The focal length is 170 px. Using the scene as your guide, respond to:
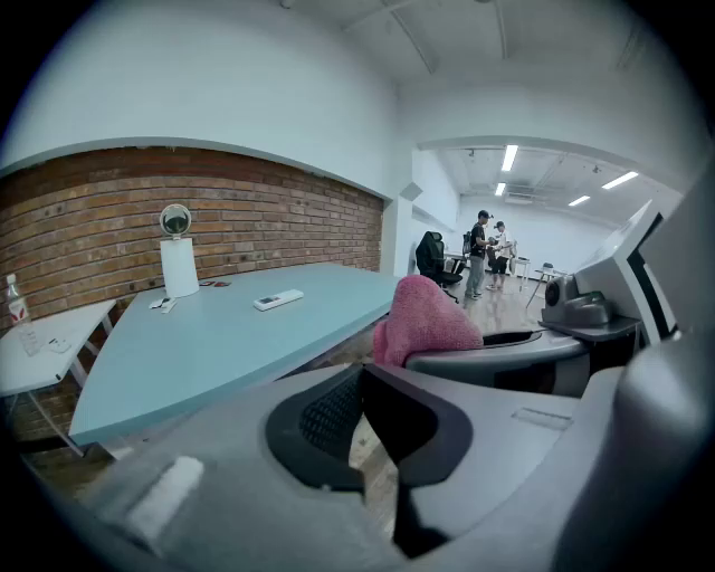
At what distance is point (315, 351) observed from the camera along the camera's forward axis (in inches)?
13.30

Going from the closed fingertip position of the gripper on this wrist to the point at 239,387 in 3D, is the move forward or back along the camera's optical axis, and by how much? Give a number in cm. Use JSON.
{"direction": "forward", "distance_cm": 10.2}

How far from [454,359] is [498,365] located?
2.3cm

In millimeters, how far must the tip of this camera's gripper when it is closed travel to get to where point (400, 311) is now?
38

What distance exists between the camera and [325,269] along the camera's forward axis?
1.027 metres

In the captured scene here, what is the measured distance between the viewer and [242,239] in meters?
0.805

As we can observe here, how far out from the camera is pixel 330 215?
127.5 cm

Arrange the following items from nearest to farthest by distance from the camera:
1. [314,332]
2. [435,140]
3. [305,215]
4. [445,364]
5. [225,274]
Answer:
[445,364]
[314,332]
[225,274]
[305,215]
[435,140]

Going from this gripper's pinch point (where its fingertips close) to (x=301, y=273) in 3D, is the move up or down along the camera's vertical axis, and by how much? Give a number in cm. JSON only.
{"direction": "up", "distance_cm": 9.9}

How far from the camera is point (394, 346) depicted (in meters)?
0.108

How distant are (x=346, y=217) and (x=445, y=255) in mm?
2306

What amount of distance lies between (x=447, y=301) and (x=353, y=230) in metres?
1.507

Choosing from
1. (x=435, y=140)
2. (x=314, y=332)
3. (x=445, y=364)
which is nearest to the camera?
(x=445, y=364)

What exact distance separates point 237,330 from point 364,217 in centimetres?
152.8

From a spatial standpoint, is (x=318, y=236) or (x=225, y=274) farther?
(x=318, y=236)

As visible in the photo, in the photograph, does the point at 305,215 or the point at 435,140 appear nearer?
the point at 305,215

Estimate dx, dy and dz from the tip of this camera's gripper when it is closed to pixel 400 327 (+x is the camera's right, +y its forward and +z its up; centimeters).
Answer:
(1.8, 0.2, 2.1)

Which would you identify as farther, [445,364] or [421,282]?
[421,282]

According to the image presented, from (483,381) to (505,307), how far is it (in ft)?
11.292

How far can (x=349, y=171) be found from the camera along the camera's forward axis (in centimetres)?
116.2

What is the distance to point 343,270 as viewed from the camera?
101.6 centimetres

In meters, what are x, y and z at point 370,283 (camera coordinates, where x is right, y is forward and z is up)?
(0.039, 0.786, -0.009)

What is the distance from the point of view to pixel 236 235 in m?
0.771

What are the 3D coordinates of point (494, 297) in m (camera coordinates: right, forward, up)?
(2.714, 2.944, -0.338)

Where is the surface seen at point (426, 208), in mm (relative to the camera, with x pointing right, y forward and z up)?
(1084, 2627, 1237)

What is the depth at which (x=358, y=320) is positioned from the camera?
0.441 m

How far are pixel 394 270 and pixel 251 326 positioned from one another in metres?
1.735
